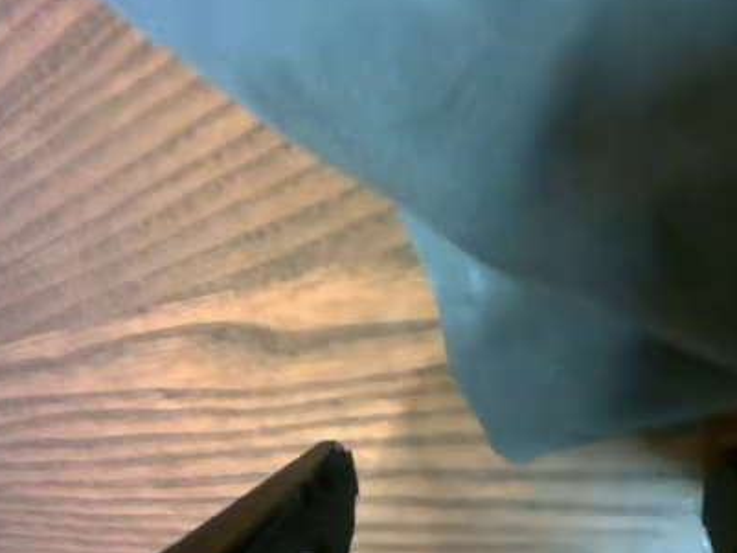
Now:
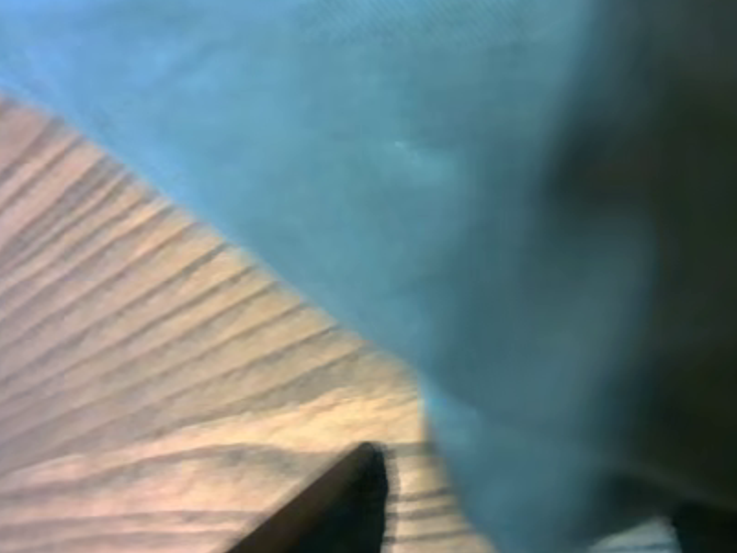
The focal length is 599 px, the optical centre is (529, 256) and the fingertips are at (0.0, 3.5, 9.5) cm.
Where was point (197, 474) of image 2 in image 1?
[178, 352]
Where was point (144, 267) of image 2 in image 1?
[122, 139]
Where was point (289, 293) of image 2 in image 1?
[275, 166]
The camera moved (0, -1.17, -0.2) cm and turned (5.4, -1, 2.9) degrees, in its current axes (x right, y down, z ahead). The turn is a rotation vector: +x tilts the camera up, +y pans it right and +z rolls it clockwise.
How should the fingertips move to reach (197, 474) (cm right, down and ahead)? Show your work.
Match in image 1: (178, 352)
Lens distortion: small
With the camera's turn undone = (178, 352) rotated by (-5.4, 1, -2.9) degrees = (191, 427)
Disparity in y = 427 − 474 = -47 px
Pixels from centre = 427 − 256 = 171 px
Depth = (focal length × move down − pixels from centre × move ahead) ÷ disparity = (599 × (-1.17) − 171 × (-0.2)) ÷ (-47) = (-700.83 − (-34.2)) ÷ (-47) = -666.63 ÷ (-47) = 14.2 cm
Right of the camera = (x − centre x) × depth ÷ focal length = (197 − 529) × 14.2 ÷ 599 = -7.9 cm
Down from the camera = (y − centre y) × depth ÷ focal length = (474 − 256) × 14.2 ÷ 599 = 5.2 cm
Offset = (right, down, depth) − fingertips = (-7.9, 5.2, 14.2) − (0.0, 3.5, 9.5) = (-7.9, 1.7, 4.7) cm
Is that point where the fingertips would close? no
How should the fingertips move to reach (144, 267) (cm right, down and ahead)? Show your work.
Match in image 1: (122, 139)
Lens distortion: small
With the camera's turn undone = (122, 139) rotated by (-5.4, 1, -2.9) degrees = (138, 218)
Disparity in y = 218 − 267 = -49 px
Pixels from centre = 218 − 256 = -38 px
Depth = (focal length × move down − pixels from centre × move ahead) ÷ disparity = (599 × (-1.17) − (-38) × (-0.2)) ÷ (-49) = (-700.83 − 7.6) ÷ (-49) = -708.43 ÷ (-49) = 14.5 cm
Right of the camera = (x − centre x) × depth ÷ focal length = (144 − 529) × 14.5 ÷ 599 = -9.3 cm
Down from the camera = (y − centre y) × depth ÷ focal length = (267 − 256) × 14.5 ÷ 599 = 0.3 cm
Offset = (right, down, depth) − fingertips = (-9.3, 0.3, 14.5) − (0.0, 3.5, 9.5) = (-9.3, -3.2, 5.0) cm
Is that point where the fingertips would close? no
